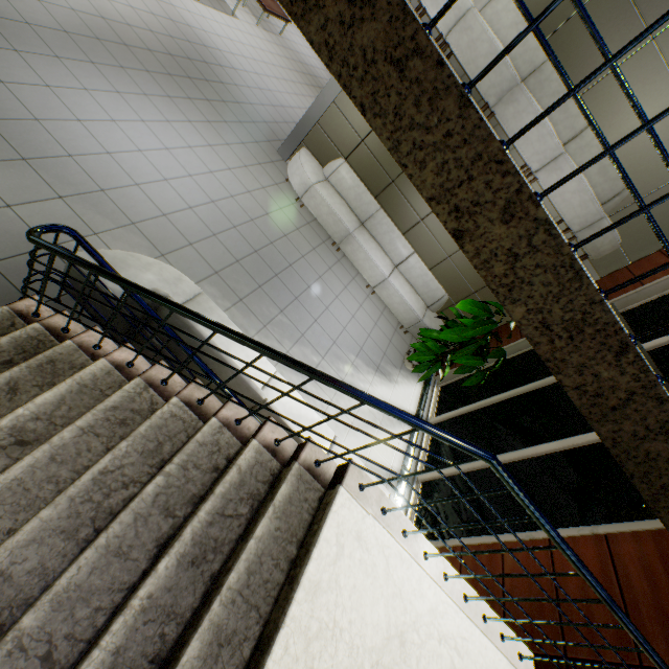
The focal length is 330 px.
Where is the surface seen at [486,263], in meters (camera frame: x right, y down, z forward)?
(0.61, -0.28, 1.34)

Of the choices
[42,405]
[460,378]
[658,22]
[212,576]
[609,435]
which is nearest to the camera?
[658,22]

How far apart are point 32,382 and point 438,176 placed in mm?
2909

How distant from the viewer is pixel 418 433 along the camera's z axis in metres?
6.30

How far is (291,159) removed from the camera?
7.54 meters

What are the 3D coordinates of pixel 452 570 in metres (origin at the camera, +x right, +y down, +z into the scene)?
(0.92, 1.85, 2.62)

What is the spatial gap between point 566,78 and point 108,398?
9.68ft

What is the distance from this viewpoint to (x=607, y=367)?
4.49 ft

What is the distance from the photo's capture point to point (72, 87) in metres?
4.45

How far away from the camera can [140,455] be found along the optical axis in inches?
84.7

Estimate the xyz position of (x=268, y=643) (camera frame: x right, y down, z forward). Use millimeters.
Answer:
(-321, 1494, 1618)

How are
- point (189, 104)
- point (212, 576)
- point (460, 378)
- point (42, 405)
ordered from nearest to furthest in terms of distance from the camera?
point (212, 576) < point (42, 405) < point (189, 104) < point (460, 378)

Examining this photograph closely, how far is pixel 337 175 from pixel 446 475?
6.15m

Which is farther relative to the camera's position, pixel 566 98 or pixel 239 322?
pixel 239 322

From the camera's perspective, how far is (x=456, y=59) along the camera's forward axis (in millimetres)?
5668

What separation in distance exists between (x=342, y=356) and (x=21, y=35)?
6091mm

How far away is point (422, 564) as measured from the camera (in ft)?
7.98

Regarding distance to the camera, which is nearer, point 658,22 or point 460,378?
point 658,22

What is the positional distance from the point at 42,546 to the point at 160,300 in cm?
140

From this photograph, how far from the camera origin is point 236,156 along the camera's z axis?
6367 millimetres

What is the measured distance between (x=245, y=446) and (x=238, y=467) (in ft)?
0.51

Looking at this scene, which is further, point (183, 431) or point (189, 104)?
point (189, 104)

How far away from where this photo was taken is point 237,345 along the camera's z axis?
3.59 metres
